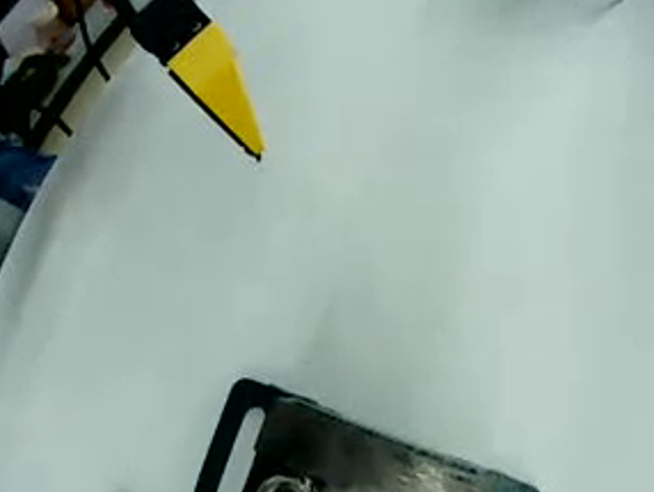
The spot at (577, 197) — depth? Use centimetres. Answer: 21.3 centimetres
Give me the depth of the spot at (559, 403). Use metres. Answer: 0.178 metres
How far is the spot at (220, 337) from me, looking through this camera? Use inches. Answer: 8.3 inches
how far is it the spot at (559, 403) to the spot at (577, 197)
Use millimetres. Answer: 101 millimetres
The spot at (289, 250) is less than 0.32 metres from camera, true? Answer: yep
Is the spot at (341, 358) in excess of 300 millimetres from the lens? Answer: nope
